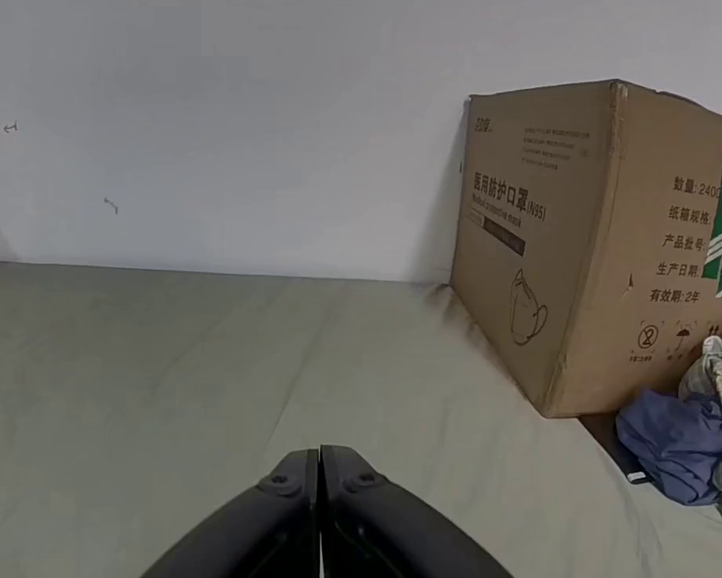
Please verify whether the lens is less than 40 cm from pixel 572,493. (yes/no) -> No
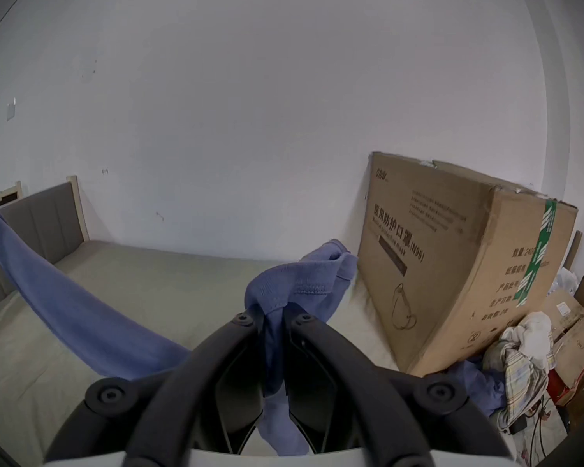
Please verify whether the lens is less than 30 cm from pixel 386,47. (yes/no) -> No
